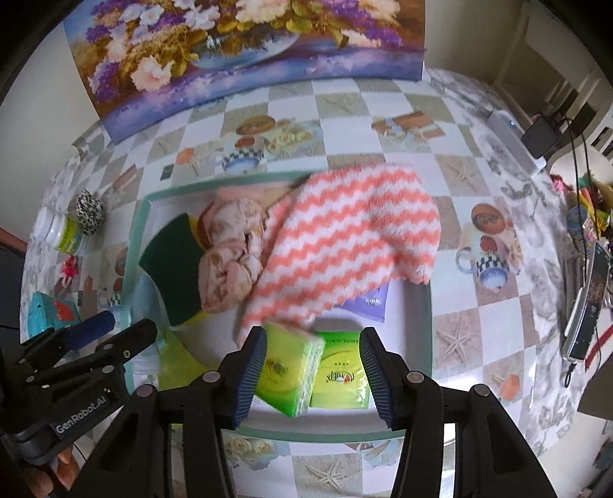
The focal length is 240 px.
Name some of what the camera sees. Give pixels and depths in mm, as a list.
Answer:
- flat pack (341, 375): 164 mm

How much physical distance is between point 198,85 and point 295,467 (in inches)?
20.62

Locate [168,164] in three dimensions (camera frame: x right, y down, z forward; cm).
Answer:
(-20.0, -14.8, 26.2)

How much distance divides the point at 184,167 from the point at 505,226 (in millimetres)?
411

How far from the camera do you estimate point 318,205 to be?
0.590ft

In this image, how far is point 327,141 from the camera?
0.802 ft

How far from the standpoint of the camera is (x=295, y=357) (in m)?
0.154

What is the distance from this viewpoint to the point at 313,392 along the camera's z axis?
16.3cm

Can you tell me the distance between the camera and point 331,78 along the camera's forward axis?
0.910ft

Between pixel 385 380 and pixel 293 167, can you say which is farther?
pixel 293 167

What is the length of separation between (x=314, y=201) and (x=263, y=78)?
0.271m

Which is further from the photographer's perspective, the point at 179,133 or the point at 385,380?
the point at 179,133

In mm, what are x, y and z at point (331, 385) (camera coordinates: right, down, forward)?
(16, 87, 163)

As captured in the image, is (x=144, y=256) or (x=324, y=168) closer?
(x=144, y=256)

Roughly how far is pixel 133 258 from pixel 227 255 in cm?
14.1

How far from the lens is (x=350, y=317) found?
7.74 inches

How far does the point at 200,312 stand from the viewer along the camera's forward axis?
18.2 centimetres

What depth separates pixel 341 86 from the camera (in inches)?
10.63
